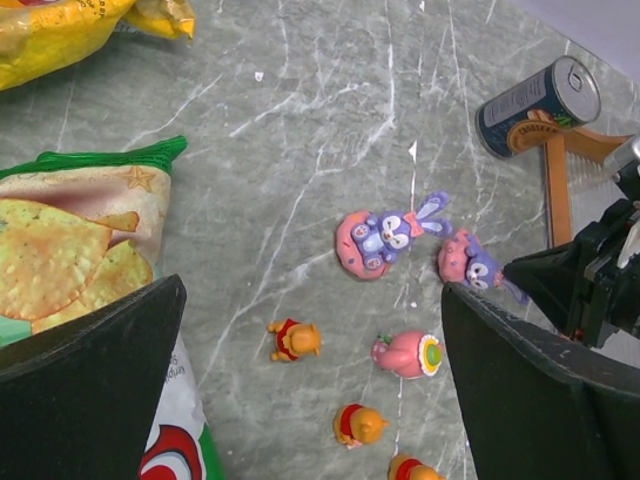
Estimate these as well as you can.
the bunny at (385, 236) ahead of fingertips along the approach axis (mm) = 171
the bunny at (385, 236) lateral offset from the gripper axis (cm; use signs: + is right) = +5.3
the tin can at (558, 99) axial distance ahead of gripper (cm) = 30.9
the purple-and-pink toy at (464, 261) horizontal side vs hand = right
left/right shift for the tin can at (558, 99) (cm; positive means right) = +22.7
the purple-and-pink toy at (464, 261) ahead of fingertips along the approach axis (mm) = 177
